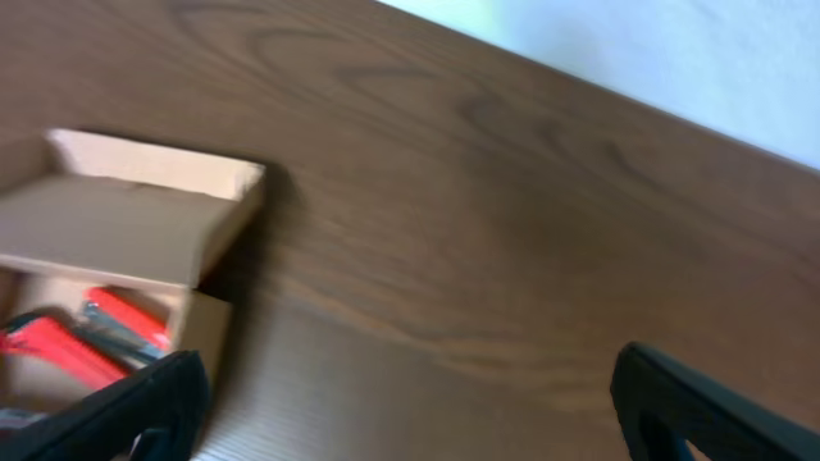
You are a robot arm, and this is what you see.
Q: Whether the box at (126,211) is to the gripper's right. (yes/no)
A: no
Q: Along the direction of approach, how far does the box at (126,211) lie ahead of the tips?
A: About 0.260 meters along the axis.
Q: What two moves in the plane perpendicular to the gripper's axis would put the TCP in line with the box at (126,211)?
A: Shift 0.247 meters to the left and 0.065 meters down.
